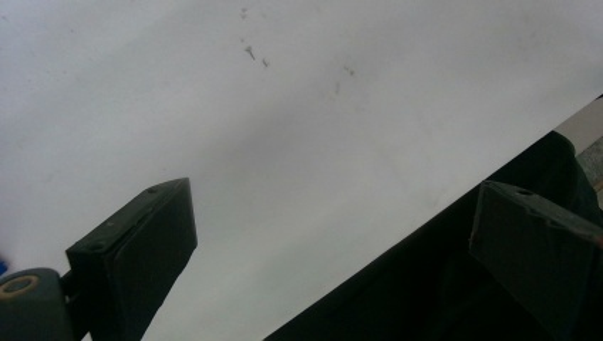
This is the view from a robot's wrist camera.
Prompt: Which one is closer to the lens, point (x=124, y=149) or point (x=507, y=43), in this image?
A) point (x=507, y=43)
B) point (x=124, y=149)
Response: B

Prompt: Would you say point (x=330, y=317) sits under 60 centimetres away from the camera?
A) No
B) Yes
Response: B

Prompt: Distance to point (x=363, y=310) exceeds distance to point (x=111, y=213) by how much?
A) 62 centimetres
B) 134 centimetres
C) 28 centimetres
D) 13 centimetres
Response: D

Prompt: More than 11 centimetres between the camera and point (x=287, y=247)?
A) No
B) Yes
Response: B

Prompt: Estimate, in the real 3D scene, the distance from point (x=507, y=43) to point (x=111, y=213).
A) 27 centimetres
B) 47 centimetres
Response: A

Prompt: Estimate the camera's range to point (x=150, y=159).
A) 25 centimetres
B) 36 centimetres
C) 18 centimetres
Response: C

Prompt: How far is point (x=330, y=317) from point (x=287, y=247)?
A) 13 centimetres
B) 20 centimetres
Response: A

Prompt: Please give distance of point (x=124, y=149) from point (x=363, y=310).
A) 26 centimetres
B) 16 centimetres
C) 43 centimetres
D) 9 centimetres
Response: A

